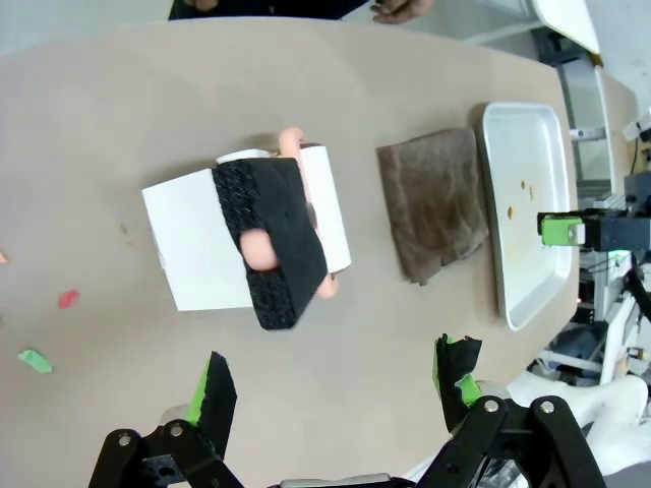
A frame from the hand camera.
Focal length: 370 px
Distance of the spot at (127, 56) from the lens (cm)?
It's roughly 23.7 centimeters from the lens.

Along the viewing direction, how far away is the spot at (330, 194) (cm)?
About 28.8 centimeters.

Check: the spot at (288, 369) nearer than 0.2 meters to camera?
no

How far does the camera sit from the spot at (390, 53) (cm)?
38.7 centimeters or so.

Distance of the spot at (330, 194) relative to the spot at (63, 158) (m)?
Looks like 0.216 meters.

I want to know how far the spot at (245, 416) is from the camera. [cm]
Roughly 33.0 centimeters from the viewpoint.

